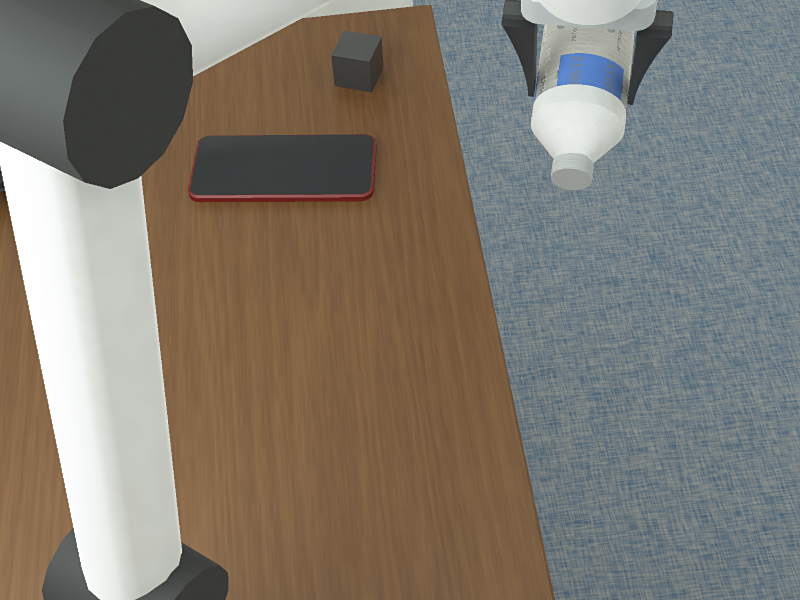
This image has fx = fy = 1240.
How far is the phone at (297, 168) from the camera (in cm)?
104.2
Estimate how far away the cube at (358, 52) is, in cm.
108.5
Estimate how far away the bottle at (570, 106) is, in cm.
92.0
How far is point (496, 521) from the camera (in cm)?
82.1
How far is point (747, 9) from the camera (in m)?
2.320
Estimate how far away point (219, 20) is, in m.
0.451
